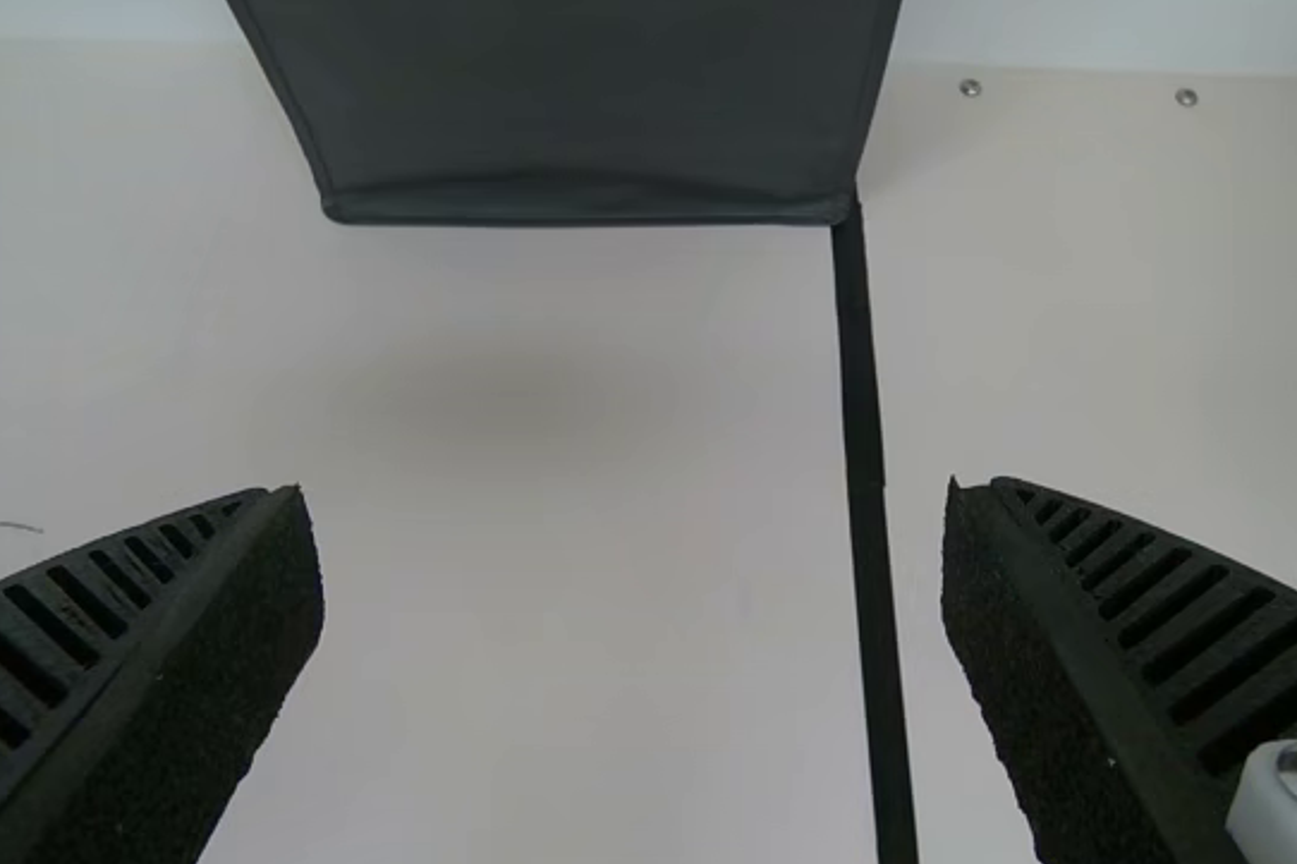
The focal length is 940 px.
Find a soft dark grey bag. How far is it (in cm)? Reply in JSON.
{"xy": [491, 49], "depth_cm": 41.3}
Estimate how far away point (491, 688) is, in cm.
42.2
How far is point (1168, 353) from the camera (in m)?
0.514
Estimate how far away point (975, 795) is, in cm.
41.2
